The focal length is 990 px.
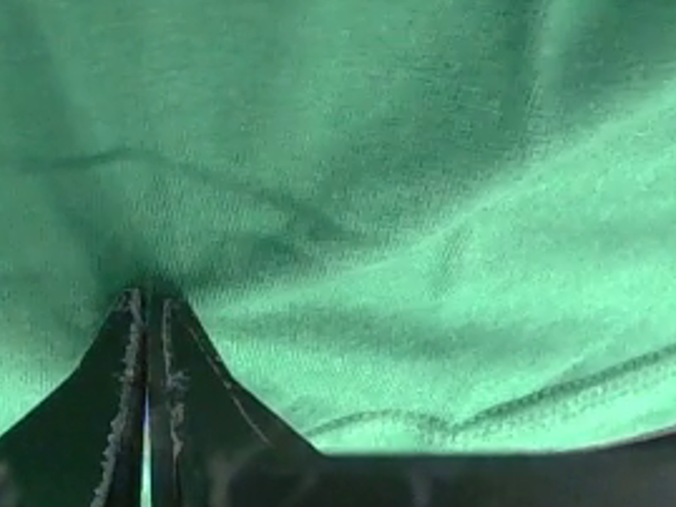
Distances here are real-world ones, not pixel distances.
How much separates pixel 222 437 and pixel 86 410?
1.6 centimetres

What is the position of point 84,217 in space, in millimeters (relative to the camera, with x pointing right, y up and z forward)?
(-34, 5, 129)

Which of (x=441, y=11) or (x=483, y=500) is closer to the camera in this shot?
(x=483, y=500)

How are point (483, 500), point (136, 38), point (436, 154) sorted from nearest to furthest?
1. point (483, 500)
2. point (136, 38)
3. point (436, 154)

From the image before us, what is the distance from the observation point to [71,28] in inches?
4.27

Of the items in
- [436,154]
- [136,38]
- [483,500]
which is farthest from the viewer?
[436,154]

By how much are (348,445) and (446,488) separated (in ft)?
0.496

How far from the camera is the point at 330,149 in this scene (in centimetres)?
13.2

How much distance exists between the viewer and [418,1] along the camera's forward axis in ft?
0.395

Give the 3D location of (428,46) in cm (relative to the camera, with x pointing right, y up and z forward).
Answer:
(1.1, 2.6, 12.5)

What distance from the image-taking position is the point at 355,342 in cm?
16.4

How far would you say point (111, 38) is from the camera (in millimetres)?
111

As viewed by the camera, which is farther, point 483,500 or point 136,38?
point 136,38

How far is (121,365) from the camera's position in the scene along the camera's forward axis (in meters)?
0.114

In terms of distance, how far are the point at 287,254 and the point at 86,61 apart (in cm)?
4.4

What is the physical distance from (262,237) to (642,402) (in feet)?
0.306

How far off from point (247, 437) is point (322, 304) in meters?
0.064

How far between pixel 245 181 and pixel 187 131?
1.2 cm

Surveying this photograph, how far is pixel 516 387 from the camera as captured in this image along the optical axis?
0.611 feet

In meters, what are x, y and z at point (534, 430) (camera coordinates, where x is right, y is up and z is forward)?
(0.036, -0.033, 0.195)

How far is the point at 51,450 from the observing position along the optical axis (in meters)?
0.087

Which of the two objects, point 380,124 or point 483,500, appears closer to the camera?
point 483,500

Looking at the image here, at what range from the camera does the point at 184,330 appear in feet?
0.423
